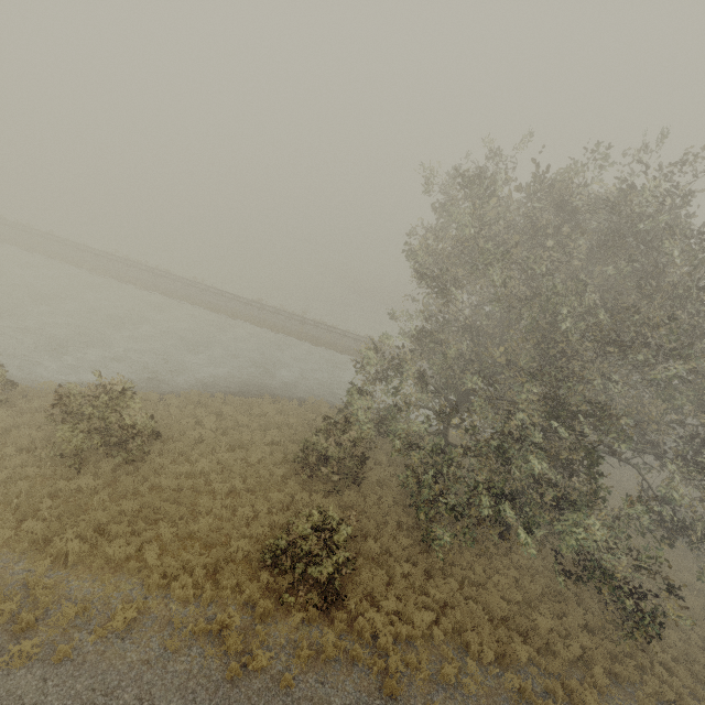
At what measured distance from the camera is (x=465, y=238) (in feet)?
40.7

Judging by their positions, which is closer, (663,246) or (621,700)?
(663,246)

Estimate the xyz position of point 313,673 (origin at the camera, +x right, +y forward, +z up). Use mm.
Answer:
(-1008, 9086, -8277)

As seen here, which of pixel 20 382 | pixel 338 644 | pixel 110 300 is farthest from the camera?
pixel 110 300

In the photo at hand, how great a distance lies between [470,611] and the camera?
40.3 ft

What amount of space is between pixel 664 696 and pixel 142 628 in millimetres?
16355

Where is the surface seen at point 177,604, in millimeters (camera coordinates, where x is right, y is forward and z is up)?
(-4721, 9531, -6806)

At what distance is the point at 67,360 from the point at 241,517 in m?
13.4

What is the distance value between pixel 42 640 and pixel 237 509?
5.84 metres

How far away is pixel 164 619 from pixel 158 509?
12.4 ft

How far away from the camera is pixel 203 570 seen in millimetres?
10734

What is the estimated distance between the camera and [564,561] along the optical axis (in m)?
15.7

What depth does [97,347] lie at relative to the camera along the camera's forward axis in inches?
806

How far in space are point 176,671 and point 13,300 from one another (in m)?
24.9

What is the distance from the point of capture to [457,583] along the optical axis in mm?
13422

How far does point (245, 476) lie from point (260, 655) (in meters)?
6.78

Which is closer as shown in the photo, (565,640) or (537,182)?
(537,182)

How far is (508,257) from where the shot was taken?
34.2 feet

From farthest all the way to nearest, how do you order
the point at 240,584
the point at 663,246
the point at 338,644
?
the point at 240,584, the point at 338,644, the point at 663,246

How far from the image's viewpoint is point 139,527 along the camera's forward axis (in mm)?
11047

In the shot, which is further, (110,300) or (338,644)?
(110,300)

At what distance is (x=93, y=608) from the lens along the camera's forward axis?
8.80m
